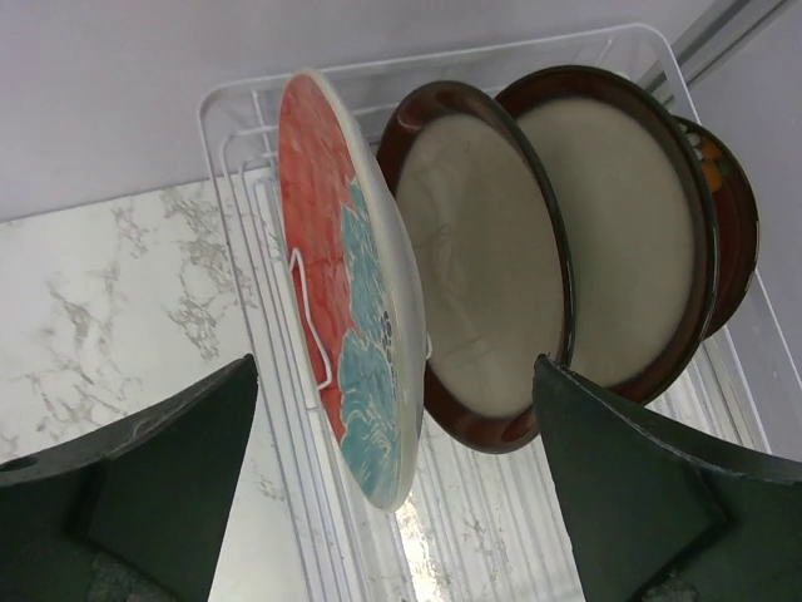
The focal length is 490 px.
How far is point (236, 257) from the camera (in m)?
0.37
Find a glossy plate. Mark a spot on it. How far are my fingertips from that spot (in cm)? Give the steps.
Where the fingertips would meet: pixel (392, 370), depth ≈ 14.9 cm
Glossy plate: pixel (622, 166), depth ≈ 25.4 cm
Forward = object depth − fingertip depth = 25.4 − 14.9 = 10.5 cm
Right of the fingertips ≈ 11.8 cm
Down from the fingertips ≈ -9.2 cm
Distance = √(forward² + right² + down²) = √(10.5² + 11.8² + (-9.2)²) = 18.3 cm
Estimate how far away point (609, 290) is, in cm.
26.8
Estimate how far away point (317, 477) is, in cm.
35.1
